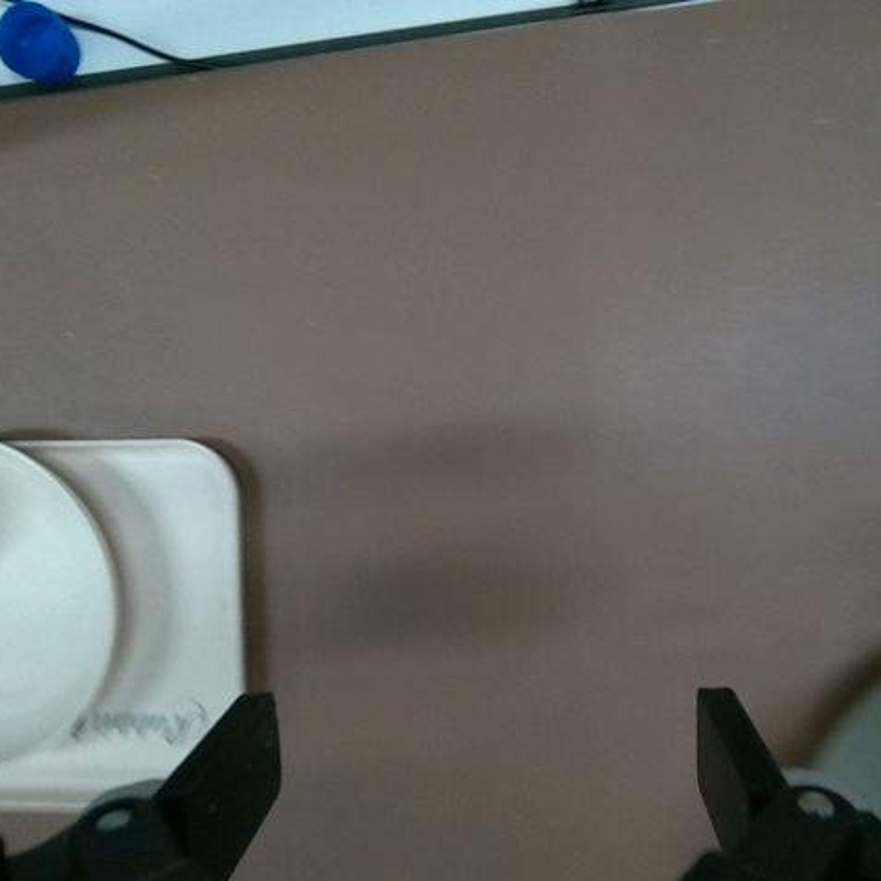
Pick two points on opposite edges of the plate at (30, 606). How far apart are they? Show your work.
True span ≈ 17.6 cm
Opposite edges: (30, 459), (30, 749)
Span in pixels = 749 - 459 = 290 px
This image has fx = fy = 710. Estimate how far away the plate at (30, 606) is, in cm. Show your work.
Distance from the camera = focal length * true span / span in pixels = 710 * 17.6 / 290 = 43.1 cm
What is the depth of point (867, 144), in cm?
37.5
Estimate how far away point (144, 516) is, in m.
0.42
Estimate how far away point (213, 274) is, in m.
0.41
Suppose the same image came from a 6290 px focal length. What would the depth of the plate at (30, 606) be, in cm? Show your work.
Distance from the camera = focal length * true span / span in pixels = 6290 * 17.6 / 290 = 381.7 cm
